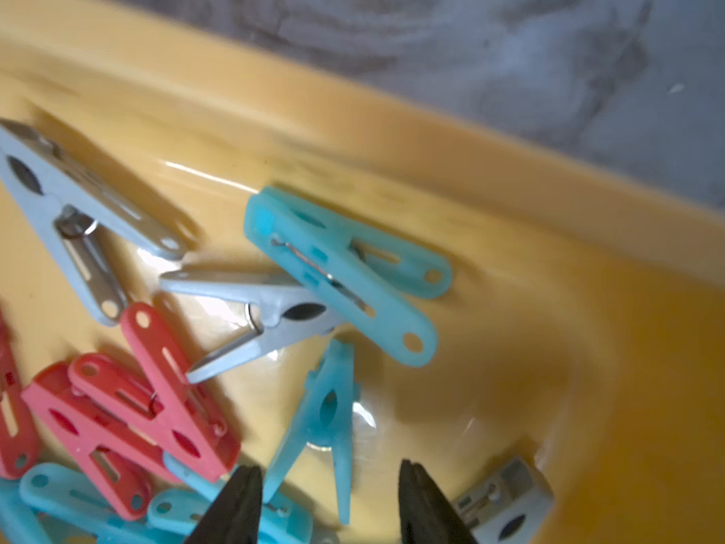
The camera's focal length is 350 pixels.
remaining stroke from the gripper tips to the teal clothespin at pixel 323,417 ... 13mm
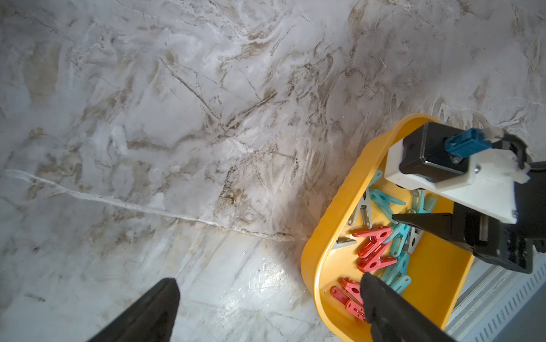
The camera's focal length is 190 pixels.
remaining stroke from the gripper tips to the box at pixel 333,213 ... 108mm
